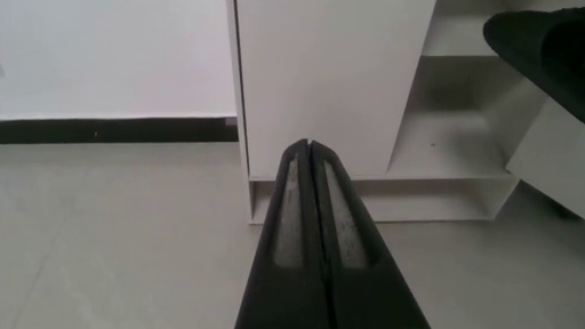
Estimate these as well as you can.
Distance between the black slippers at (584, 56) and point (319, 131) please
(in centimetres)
~29.2 centimetres
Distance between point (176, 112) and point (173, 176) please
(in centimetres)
~13.3 centimetres
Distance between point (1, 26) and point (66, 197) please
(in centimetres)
~31.5 centimetres
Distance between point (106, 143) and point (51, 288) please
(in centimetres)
~32.5 centimetres
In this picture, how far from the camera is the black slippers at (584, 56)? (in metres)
Roughly 0.298 metres from the viewpoint.
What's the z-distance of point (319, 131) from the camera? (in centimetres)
Looks like 51.5 centimetres.
